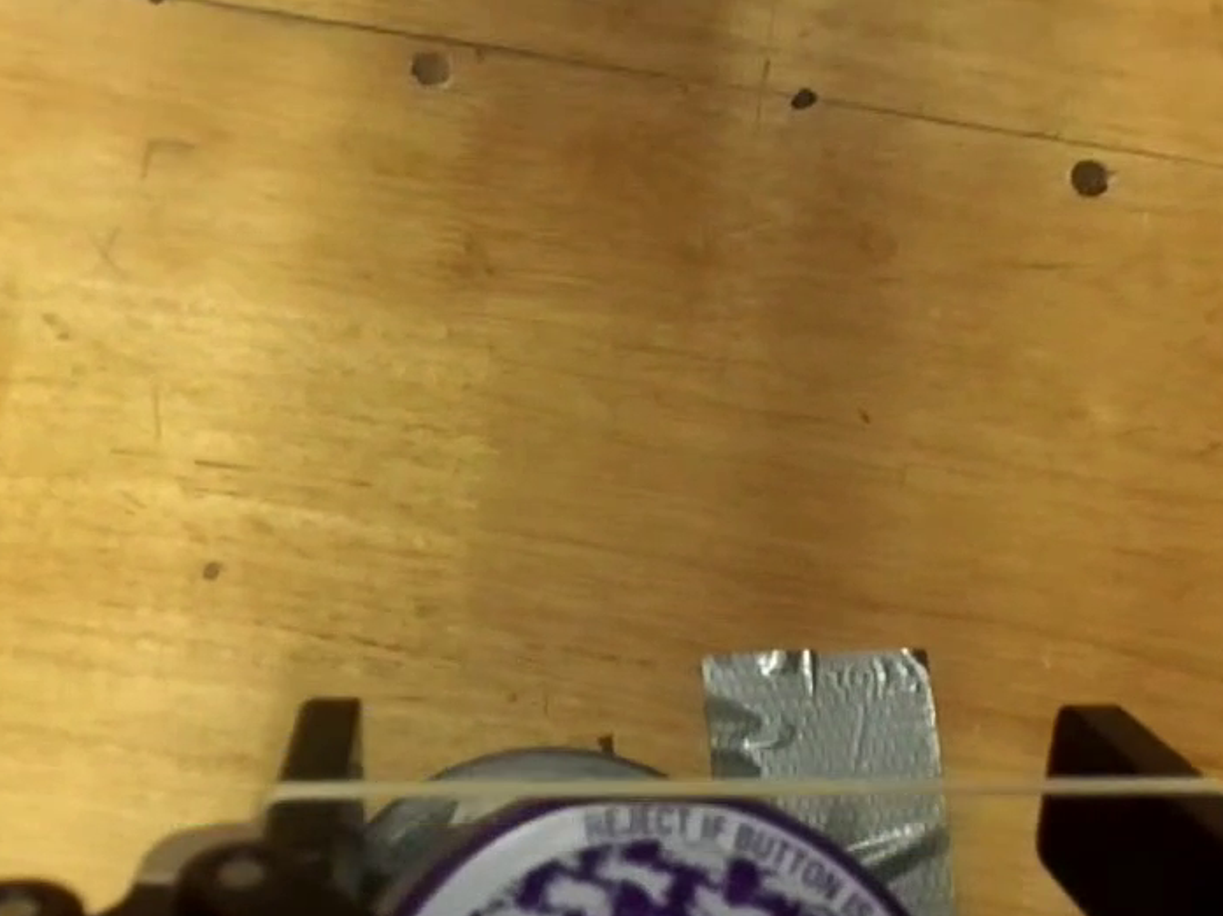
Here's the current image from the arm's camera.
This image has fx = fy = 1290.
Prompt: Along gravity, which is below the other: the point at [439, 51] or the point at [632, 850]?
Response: the point at [439, 51]

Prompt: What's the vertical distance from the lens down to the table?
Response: 0.268 meters

